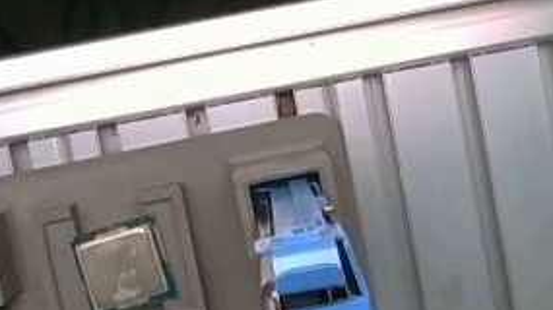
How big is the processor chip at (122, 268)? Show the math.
True size ≈ 3.5 cm
Edge pixels: (111, 227), (134, 307)
Size in pixels = √((134 - 111)² + (307 - 227)²) = 83 px
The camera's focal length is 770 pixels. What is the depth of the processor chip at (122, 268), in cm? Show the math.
Depth = focal length · true size / size in pixels = 770 · 3.5 / 83 = 32.5 cm
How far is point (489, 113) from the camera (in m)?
0.34
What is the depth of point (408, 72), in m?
0.34
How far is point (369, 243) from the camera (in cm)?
34.1
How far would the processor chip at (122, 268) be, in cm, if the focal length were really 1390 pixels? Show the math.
Depth = focal length · true size / size in pixels = 1390 · 3.5 / 83 = 58.6 cm
